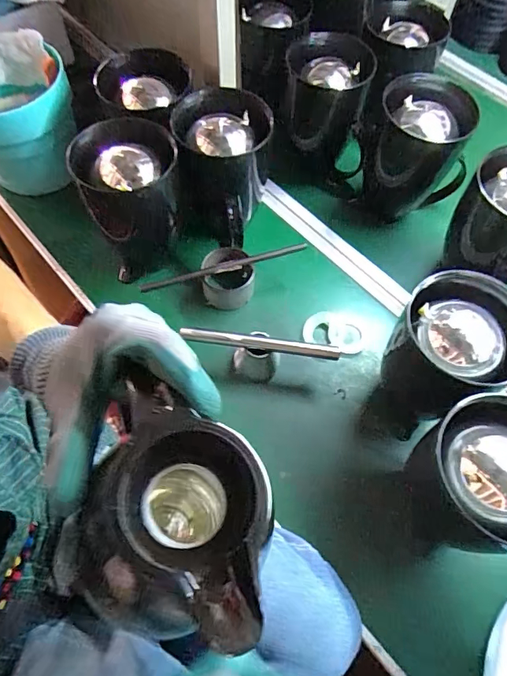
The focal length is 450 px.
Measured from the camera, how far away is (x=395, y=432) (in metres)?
0.58

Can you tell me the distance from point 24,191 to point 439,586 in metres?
0.83

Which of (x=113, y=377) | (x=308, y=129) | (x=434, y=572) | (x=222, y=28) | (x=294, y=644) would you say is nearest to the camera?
(x=113, y=377)

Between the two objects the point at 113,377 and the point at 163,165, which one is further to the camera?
the point at 163,165

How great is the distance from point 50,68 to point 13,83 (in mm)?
76

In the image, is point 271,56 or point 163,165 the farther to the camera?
point 271,56

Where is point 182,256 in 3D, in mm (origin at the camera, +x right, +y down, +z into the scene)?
(-113, -129, 717)

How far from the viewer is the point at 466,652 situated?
1.515ft

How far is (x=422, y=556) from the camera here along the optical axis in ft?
1.69

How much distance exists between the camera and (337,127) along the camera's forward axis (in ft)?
2.43

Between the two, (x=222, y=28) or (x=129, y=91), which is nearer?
(x=222, y=28)

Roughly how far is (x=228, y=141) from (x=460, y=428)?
450 mm

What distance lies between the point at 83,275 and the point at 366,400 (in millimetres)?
579

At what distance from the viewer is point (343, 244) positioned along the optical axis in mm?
726

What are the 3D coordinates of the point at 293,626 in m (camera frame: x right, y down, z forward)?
(0.035, 0.253, 0.395)

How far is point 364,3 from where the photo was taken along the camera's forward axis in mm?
789

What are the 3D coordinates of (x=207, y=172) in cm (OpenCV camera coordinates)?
(-6.0, -21.6, 59.2)

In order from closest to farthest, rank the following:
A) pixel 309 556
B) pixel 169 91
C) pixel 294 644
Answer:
1. pixel 294 644
2. pixel 309 556
3. pixel 169 91

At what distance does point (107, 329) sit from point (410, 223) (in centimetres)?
58.8

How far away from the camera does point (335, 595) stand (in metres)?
0.42

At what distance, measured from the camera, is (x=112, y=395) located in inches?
9.89

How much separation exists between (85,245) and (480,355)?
2.225ft

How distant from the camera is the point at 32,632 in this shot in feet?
1.46
